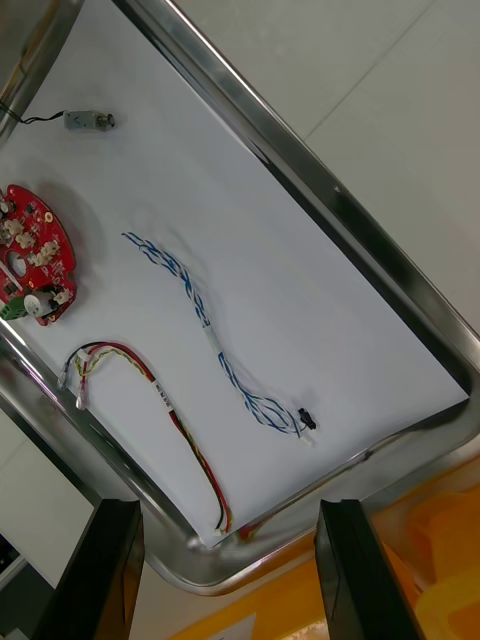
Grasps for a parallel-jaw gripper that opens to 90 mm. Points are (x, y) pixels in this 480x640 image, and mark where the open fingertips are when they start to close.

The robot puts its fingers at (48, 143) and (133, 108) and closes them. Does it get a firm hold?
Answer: No

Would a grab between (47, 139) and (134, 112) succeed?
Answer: No

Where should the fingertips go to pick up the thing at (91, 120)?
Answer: [[90, 93], [95, 151]]

